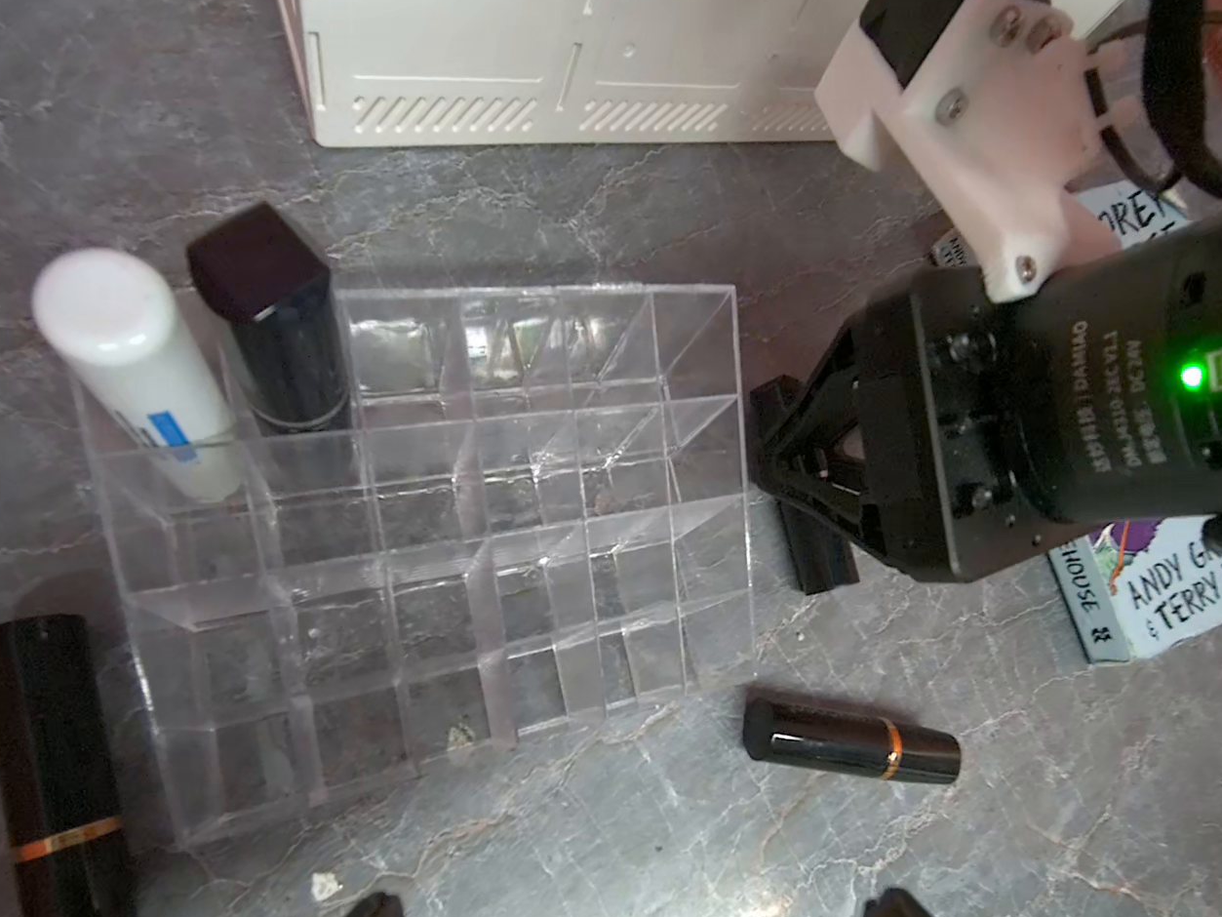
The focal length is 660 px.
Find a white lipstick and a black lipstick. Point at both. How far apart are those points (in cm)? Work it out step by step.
White lipstick: pixel (135, 377), depth ≈ 10.6 cm
Black lipstick: pixel (278, 315), depth ≈ 10.4 cm
Offset in the image plane ≈ 2.6 cm
Depth offset = 10.6 − 10.4 = 0.2 cm
Distance = √(offset in the image plane² + depth offset²) = √(2.6² + 0.2²) = 2.6 cm
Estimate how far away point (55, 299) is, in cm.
9.8
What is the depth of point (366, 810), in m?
0.183
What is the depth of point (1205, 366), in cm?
11.8
